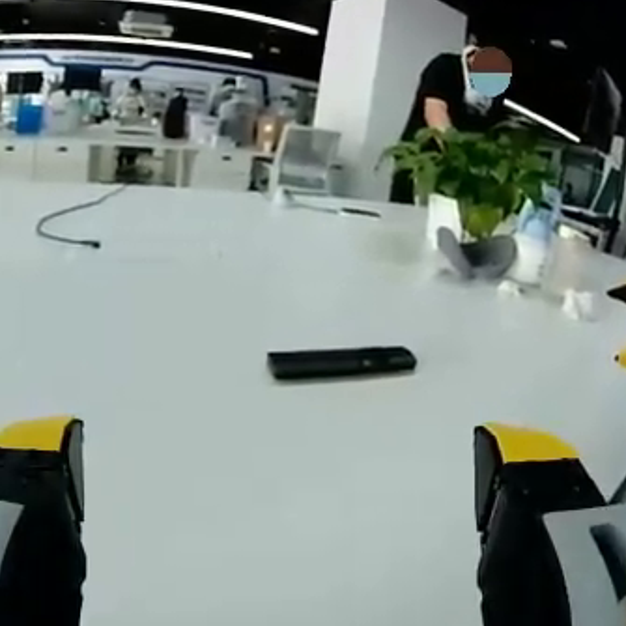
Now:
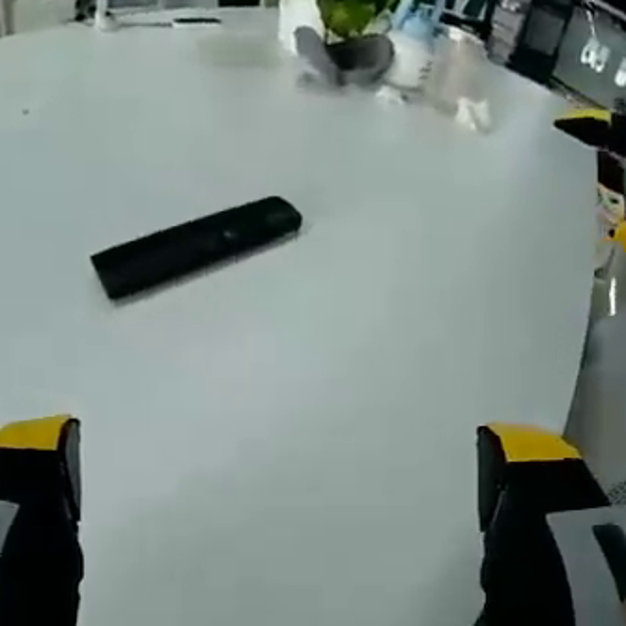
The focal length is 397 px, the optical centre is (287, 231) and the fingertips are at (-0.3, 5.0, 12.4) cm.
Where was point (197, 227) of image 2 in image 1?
[344, 353]
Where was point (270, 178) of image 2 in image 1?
[400, 336]
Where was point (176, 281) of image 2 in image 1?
[323, 382]
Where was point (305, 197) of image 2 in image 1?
[423, 350]
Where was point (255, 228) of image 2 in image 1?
[383, 363]
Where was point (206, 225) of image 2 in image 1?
[351, 353]
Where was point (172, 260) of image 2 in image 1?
[324, 367]
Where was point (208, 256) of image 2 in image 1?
[349, 371]
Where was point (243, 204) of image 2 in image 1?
[378, 347]
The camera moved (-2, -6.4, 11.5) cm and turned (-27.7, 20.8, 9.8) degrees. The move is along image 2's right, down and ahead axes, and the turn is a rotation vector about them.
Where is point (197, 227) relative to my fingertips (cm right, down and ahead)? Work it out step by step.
Match in image 1: (344, 353)
Lens distortion: too large to triangulate
Estimated depth ≈ 27.0 cm
Right of the camera ≈ -6.3 cm
Down from the camera ≈ -0.2 cm
Offset = (right, down, depth) − fingertips = (-6.3, -0.2, 27.0) − (-0.3, 5.0, 12.4) = (-6.0, -5.2, 14.6) cm
Between the fingers? no
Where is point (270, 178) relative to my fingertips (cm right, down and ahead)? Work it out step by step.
Match in image 1: (400, 336)
Lens distortion: too large to triangulate
Estimated depth ≈ 35.2 cm
Right of the camera = (x − centre x) × depth / focal length = (270 − 287) × 35.2 / 397 = -1.5 cm
Down from the camera = (y − centre y) × depth / focal length = (178 − 231) × 35.2 / 397 = -4.7 cm
Offset = (right, down, depth) − fingertips = (-1.5, -4.7, 35.2) − (-0.3, 5.0, 12.4) = (-1.2, -9.7, 22.8) cm
Between the fingers? no
